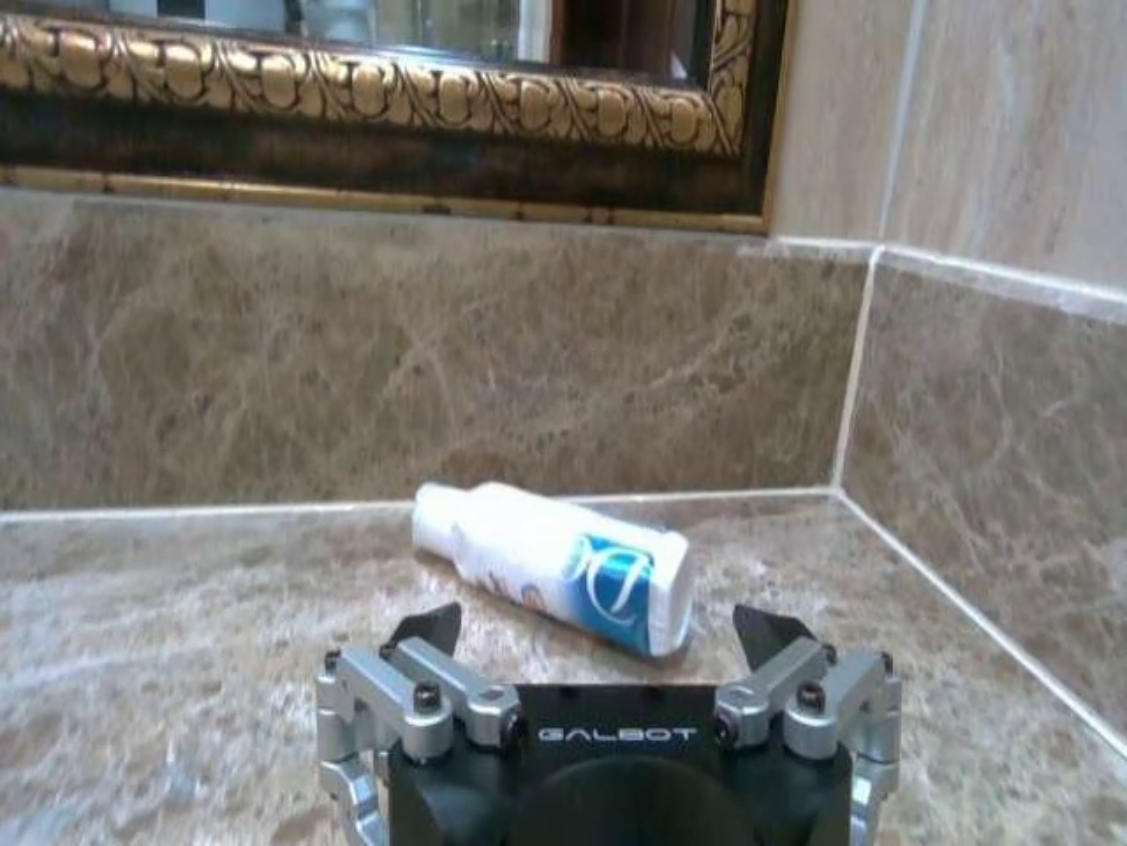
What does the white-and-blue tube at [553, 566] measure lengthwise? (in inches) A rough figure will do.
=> roughly 5 inches
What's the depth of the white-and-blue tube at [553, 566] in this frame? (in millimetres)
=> roughly 241 millimetres
